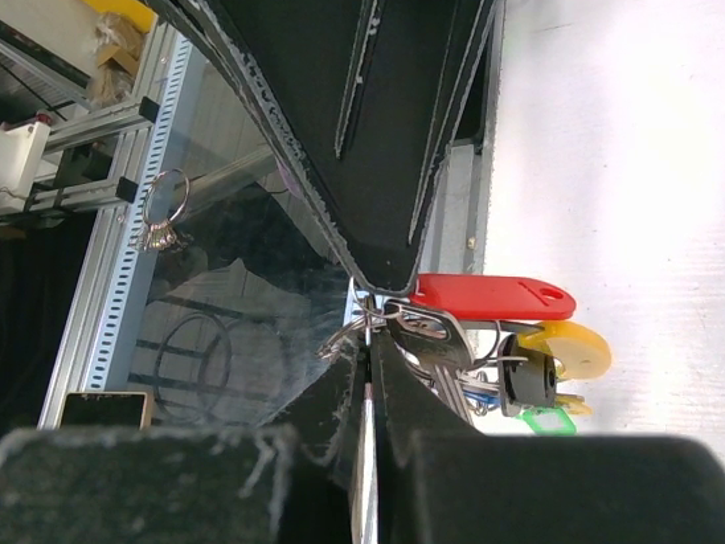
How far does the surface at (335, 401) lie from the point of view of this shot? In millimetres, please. 91mm.
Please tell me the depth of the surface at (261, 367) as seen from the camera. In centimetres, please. 50.2cm.
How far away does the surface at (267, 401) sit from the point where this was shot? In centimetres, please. 48.4cm.
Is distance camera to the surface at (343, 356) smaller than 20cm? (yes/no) Yes.
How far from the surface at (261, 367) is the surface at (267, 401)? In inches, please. 1.4in.
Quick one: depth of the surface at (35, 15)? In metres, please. 2.305m.
